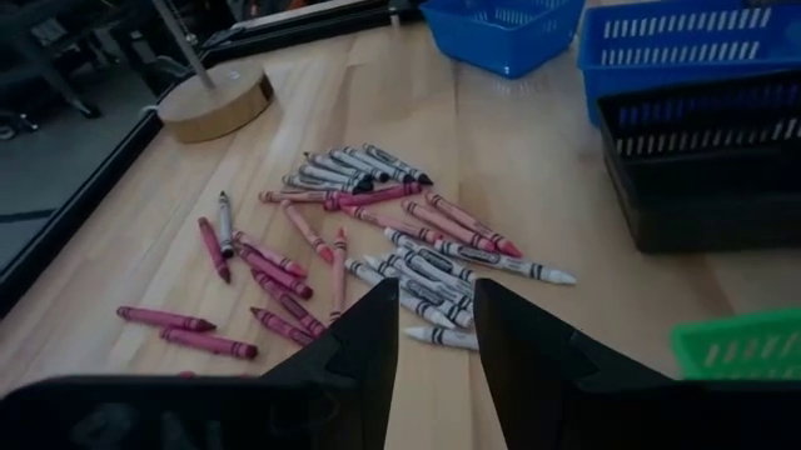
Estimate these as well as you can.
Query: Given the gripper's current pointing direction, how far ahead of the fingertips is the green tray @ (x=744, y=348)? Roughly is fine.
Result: Something like 4 centimeters.
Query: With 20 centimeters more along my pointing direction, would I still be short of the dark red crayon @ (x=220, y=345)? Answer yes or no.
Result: no
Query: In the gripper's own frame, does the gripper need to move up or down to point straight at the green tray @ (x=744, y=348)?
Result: In the gripper's own frame, the vertical direction toward the green tray @ (x=744, y=348) is down.
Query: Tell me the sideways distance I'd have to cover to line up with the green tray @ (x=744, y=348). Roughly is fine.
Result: Something like 12 centimeters right.
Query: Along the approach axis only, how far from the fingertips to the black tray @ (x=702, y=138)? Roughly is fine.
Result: Something like 18 centimeters.
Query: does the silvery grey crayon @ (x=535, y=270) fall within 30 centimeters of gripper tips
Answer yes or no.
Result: yes
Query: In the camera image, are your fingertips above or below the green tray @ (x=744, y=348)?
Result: The fingertips appear above the green tray @ (x=744, y=348) in the camera image.
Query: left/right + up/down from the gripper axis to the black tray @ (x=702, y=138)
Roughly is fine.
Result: The alignment correction needed for the black tray @ (x=702, y=138) in the gripper's frame is 19 centimeters right and 2 centimeters up.
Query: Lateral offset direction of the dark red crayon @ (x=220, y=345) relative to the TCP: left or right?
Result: Pretty sure it's left.
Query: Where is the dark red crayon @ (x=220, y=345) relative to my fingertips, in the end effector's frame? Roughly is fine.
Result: You'd move 13 centimeters left, 10 centimeters down and 12 centimeters forward.
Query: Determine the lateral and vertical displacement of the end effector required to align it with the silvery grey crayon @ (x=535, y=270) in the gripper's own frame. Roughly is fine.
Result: It's 7 centimeters right and 5 centimeters down.
